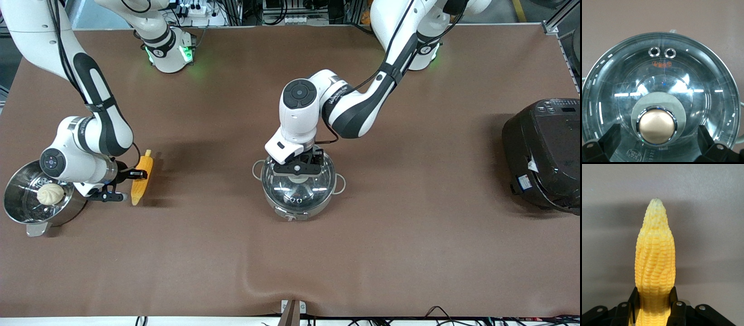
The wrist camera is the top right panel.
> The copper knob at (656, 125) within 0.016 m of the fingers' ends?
no
